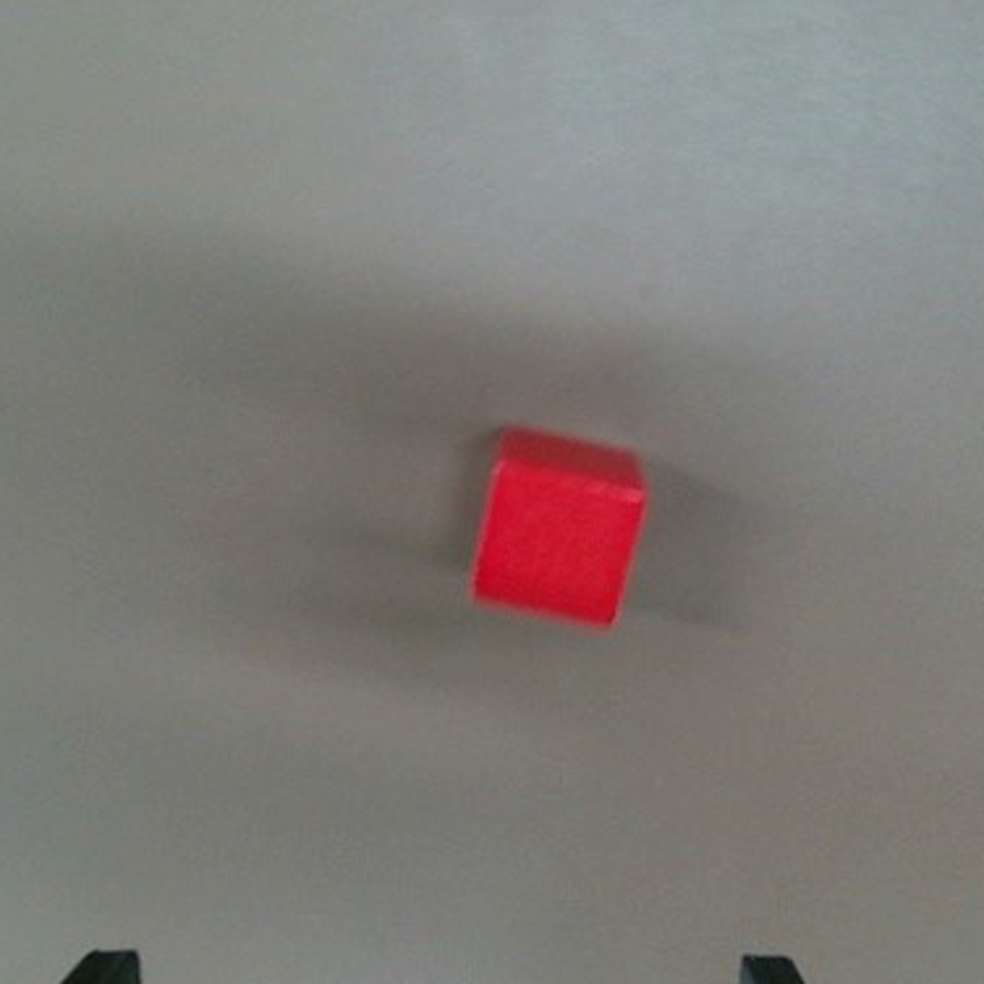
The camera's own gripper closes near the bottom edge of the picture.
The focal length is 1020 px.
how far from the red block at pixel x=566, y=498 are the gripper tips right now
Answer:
I estimate 7.0 in.
